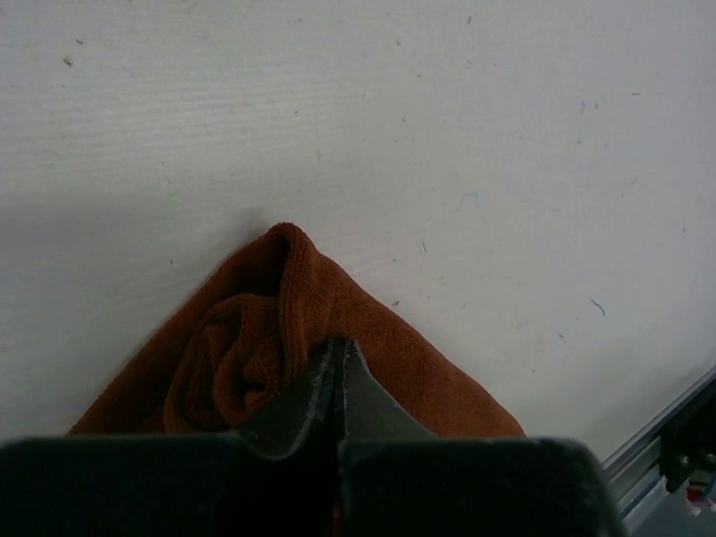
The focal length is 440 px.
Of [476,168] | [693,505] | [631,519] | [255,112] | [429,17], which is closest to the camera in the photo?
[255,112]

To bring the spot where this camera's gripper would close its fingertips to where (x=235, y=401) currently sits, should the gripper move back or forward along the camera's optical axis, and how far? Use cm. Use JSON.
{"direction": "back", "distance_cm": 1.8}

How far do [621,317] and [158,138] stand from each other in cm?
32.4

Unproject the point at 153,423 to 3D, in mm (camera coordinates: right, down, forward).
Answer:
(-68, 49, 139)

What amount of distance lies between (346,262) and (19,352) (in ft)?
0.363

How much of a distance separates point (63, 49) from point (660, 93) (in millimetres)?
352

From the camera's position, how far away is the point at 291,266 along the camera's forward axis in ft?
0.461

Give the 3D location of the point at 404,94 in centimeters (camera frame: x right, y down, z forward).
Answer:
(1.7, -7.5, 18.4)

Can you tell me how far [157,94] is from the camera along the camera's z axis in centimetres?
13.3

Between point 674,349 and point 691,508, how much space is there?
0.207 m

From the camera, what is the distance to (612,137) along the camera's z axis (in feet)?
0.913

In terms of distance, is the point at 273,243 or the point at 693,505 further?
the point at 693,505

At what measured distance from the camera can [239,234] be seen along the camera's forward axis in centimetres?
15.4

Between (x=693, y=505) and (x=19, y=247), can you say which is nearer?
(x=19, y=247)

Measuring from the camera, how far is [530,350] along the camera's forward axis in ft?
0.864

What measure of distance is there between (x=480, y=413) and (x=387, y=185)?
105 millimetres

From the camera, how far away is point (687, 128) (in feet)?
1.101

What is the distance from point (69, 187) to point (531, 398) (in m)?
0.262

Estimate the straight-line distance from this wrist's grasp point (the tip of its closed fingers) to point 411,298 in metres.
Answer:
0.063

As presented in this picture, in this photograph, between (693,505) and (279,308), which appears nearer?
(279,308)

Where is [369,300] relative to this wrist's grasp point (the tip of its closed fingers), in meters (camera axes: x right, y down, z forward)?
(0.010, -0.014, 0.009)

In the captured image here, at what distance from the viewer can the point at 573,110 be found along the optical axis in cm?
25.1

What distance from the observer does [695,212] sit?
0.367 metres

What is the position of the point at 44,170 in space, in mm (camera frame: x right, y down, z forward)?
(-90, -28, 121)

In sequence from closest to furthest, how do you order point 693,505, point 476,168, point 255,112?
point 255,112, point 476,168, point 693,505

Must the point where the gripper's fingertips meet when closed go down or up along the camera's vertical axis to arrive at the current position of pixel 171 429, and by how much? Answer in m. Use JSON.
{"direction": "down", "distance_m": 0.024}

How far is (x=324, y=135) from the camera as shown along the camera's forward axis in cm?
16.7
